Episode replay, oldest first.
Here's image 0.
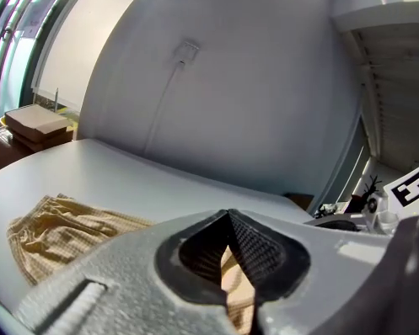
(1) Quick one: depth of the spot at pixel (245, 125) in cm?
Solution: about 64.2 centimeters
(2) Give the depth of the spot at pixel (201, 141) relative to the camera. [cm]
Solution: about 62.2 centimeters
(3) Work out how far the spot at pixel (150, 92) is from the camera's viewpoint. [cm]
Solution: about 48.0 centimeters
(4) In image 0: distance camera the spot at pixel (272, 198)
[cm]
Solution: about 66.8 centimeters
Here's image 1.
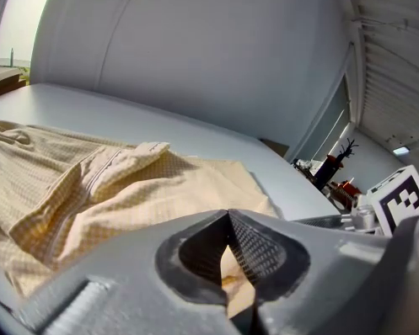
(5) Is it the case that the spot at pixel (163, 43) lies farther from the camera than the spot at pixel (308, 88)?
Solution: no
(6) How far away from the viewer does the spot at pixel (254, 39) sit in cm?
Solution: about 44.0 centimeters
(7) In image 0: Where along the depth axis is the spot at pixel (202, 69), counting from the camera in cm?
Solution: about 47.9 centimeters
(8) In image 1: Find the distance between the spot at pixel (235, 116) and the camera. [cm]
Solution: about 74.5 centimeters
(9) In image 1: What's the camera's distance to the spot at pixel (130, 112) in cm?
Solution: about 36.5 centimeters
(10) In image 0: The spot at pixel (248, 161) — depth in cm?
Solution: about 74.0 centimeters
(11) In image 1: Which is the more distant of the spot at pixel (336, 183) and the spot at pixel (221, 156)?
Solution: the spot at pixel (336, 183)
